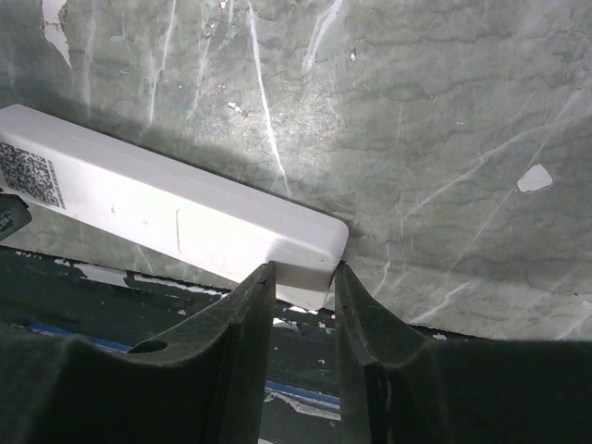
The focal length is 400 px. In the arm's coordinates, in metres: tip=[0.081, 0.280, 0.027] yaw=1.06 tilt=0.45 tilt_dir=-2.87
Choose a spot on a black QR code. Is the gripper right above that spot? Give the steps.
Black QR code: pixel (27, 168)
Going straight down, the gripper lands at: (303, 270)
Offset right in the picture ~ -0.112 m
Offset up in the picture ~ 0.029 m
Picture right, in the arm's axes = (cos(yaw), sin(yaw)) = (cos(1.06), sin(1.06)) = (0.489, 0.872)
Picture up, in the arm's axes = (-sin(yaw), cos(yaw)) = (-0.872, 0.489)
Move = offset right * picture right + offset up * picture up = -0.112 * (0.489, 0.872) + 0.029 * (-0.872, 0.489) = (-0.080, -0.083) m
Goal = tip + move = (0.081, 0.280) + (-0.080, -0.083) = (0.001, 0.197) m
Distance to move = sqrt((-0.080)**2 + (-0.083)**2) = 0.115 m
Lined up (within 0.02 m)? 0.115 >= 0.02, so no
